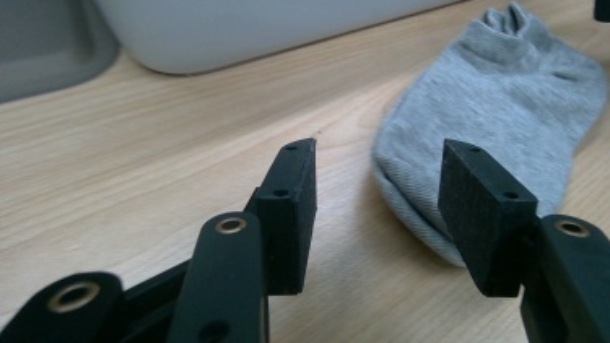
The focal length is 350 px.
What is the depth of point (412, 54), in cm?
21.0
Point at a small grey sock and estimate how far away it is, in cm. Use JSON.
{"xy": [508, 95], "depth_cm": 17.7}
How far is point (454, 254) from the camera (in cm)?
11.7
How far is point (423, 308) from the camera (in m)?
0.117
